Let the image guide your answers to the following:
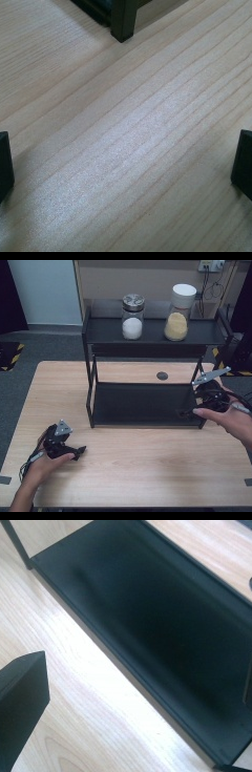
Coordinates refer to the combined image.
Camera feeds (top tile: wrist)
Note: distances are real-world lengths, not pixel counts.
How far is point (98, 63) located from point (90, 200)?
83 millimetres

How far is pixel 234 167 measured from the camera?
0.339 feet

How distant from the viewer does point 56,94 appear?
0.128m

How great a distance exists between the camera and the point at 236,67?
153 millimetres

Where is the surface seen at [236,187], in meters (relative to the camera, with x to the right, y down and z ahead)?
(0.053, 0.030, 0.117)

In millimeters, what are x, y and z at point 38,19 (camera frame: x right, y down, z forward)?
(-62, -76, 154)

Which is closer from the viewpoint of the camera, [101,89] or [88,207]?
[88,207]

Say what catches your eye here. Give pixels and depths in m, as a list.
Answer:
- black rack leg (122, 20): 0.138 m

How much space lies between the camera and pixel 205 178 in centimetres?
11.7

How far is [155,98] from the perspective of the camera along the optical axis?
0.443ft

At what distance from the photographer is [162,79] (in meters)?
0.142

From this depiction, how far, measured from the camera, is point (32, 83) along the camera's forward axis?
0.424ft

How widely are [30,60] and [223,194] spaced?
131 millimetres

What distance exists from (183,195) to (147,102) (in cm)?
5.3

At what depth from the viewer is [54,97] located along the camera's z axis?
12.7cm
